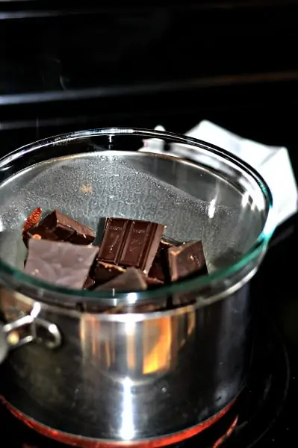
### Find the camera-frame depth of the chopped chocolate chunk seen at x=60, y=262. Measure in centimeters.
66.4 cm

